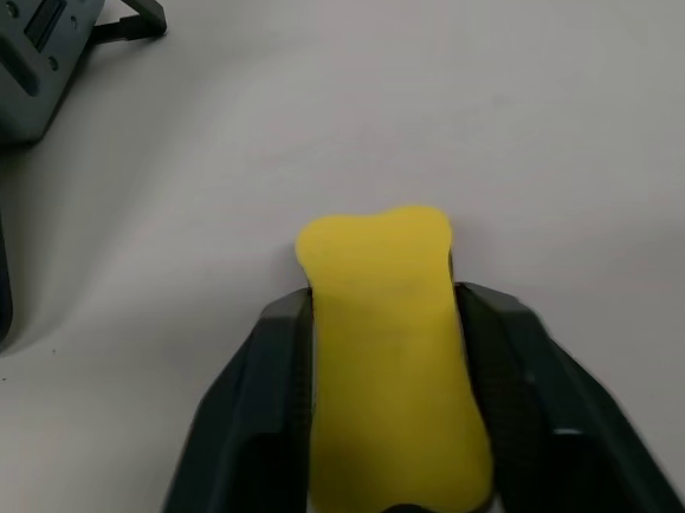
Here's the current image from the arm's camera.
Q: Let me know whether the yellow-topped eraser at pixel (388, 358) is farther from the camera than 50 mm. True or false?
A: True.
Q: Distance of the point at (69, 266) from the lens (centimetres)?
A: 13.8 cm.
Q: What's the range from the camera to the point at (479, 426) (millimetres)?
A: 83 mm.
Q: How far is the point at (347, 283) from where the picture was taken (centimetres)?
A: 10.1 cm.
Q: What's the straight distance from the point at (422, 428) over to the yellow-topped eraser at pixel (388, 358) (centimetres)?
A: 1.5 cm.
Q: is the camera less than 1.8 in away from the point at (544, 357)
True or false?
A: False.
